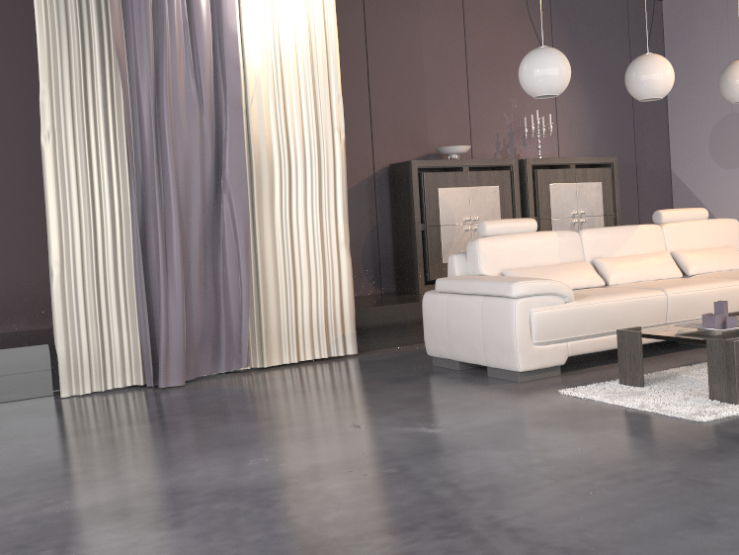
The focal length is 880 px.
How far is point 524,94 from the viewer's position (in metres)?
7.98

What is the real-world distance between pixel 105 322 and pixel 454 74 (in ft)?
12.9

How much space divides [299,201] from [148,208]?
3.34ft

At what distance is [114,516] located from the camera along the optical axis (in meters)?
2.81

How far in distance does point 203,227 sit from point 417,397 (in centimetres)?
177

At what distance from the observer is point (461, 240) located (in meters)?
7.20

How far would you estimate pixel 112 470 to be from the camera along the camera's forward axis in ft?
11.1

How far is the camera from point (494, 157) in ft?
25.7

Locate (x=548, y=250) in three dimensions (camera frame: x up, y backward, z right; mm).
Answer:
(167, -5426, 1121)

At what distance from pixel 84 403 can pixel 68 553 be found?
2453 millimetres

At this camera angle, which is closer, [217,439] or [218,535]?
[218,535]

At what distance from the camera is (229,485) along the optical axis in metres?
3.06

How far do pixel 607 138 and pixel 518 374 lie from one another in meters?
4.60

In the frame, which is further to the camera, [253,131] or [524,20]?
[524,20]

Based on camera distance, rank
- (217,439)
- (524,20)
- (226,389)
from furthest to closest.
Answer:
(524,20), (226,389), (217,439)

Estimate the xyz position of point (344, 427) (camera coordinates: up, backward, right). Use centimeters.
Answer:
(-65, -381, -11)

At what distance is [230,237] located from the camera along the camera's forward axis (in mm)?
5370

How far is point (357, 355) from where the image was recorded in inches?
234

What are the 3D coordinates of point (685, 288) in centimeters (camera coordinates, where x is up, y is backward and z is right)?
(-6, -507, 185)

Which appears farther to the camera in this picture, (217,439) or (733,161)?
(733,161)

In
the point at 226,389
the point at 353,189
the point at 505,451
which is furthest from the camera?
the point at 353,189

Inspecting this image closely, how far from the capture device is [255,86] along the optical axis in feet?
18.2

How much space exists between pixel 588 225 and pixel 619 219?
41cm
